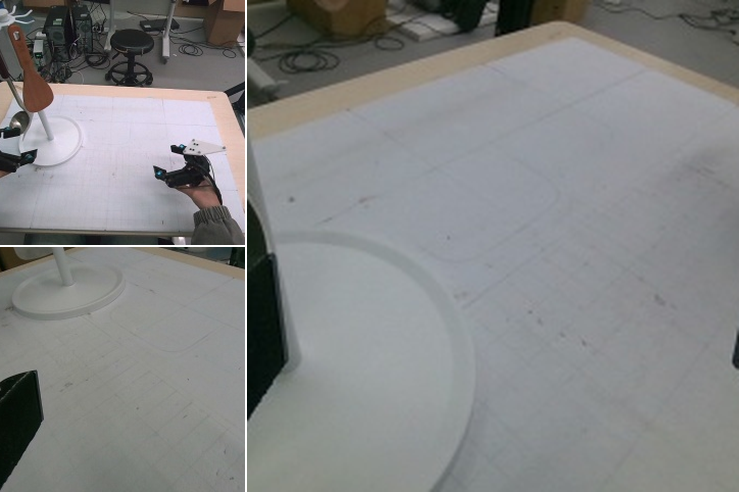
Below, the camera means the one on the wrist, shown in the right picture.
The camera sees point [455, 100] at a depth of 50.9 cm.
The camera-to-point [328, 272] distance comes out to 29.5 cm.
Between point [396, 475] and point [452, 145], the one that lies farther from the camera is point [452, 145].
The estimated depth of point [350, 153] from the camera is 41.1 cm.
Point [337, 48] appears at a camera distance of 206.7 cm.
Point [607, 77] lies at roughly 61.4 cm from the camera.
